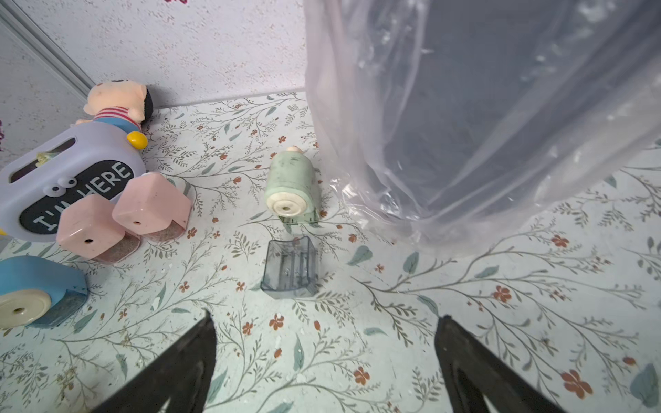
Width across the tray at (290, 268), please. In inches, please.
2.9 inches.
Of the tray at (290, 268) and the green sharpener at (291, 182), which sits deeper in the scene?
The tray.
